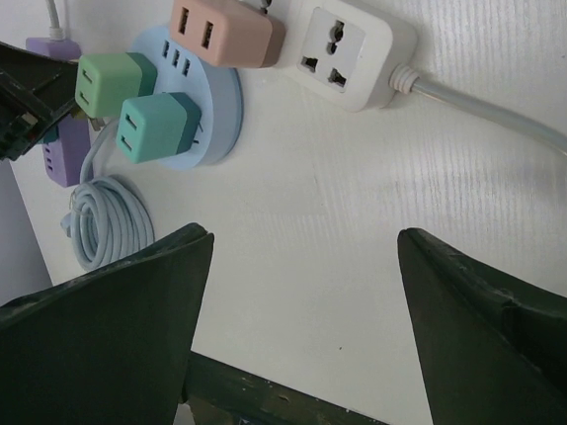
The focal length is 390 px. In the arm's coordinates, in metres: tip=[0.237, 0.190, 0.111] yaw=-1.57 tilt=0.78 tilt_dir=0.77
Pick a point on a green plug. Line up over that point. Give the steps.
Green plug: pixel (110, 84)
Going straight down, the gripper lands at: (403, 170)
Error right in the image: about -0.188 m
Error up in the image: about 0.045 m
Image right, in the arm's axes = (cos(yaw), sin(yaw)) = (cos(-1.57), sin(-1.57)) = (0.001, -1.000)
Image up, in the arm's axes = (-sin(yaw), cos(yaw)) = (1.000, 0.001)
Move = error right * image right + error up * image up = -0.188 * (0.001, -1.000) + 0.045 * (1.000, 0.001) = (0.045, 0.188) m
New position = tip + move = (0.237, 0.190) + (0.045, 0.188) = (0.282, 0.378) m
Distance to move = sqrt(0.045^2 + 0.188^2) = 0.193 m
Lined up to begin with (within 0.02 m)? 0.193 >= 0.02, so no
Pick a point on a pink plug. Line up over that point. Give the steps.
Pink plug: pixel (224, 30)
Going straight down, the gripper lands at: (403, 170)
Error right in the image: about -0.063 m
Error up in the image: about 0.076 m
Image right, in the arm's axes = (cos(yaw), sin(yaw)) = (cos(-1.57), sin(-1.57)) = (0.001, -1.000)
Image up, in the arm's axes = (-sin(yaw), cos(yaw)) = (1.000, 0.001)
Move = error right * image right + error up * image up = -0.063 * (0.001, -1.000) + 0.076 * (1.000, 0.001) = (0.076, 0.063) m
New position = tip + move = (0.237, 0.190) + (0.076, 0.063) = (0.313, 0.253) m
Distance to move = sqrt(0.076^2 + 0.063^2) = 0.099 m
Lined up to begin with (within 0.02 m)? 0.099 >= 0.02, so no
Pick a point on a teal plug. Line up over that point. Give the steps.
Teal plug: pixel (154, 127)
Going straight down, the gripper lands at: (403, 170)
Error right in the image: about -0.143 m
Error up in the image: about 0.020 m
Image right, in the arm's axes = (cos(yaw), sin(yaw)) = (cos(-1.57), sin(-1.57)) = (0.001, -1.000)
Image up, in the arm's axes = (-sin(yaw), cos(yaw)) = (1.000, 0.001)
Move = error right * image right + error up * image up = -0.143 * (0.001, -1.000) + 0.020 * (1.000, 0.001) = (0.020, 0.143) m
New position = tip + move = (0.237, 0.190) + (0.020, 0.143) = (0.257, 0.333) m
Distance to move = sqrt(0.020^2 + 0.143^2) = 0.144 m
Lined up to begin with (within 0.02 m)? 0.144 >= 0.02, so no
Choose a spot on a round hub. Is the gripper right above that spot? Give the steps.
Round hub: pixel (221, 120)
Going straight down, the gripper lands at: (403, 170)
Error right in the image: about -0.128 m
Error up in the image: about 0.020 m
Image right, in the arm's axes = (cos(yaw), sin(yaw)) = (cos(-1.57), sin(-1.57)) = (0.001, -1.000)
Image up, in the arm's axes = (-sin(yaw), cos(yaw)) = (1.000, 0.001)
Move = error right * image right + error up * image up = -0.128 * (0.001, -1.000) + 0.020 * (1.000, 0.001) = (0.020, 0.128) m
New position = tip + move = (0.237, 0.190) + (0.020, 0.128) = (0.257, 0.318) m
Distance to move = sqrt(0.020^2 + 0.128^2) = 0.130 m
Lined up (within 0.02 m)? 0.130 >= 0.02, so no
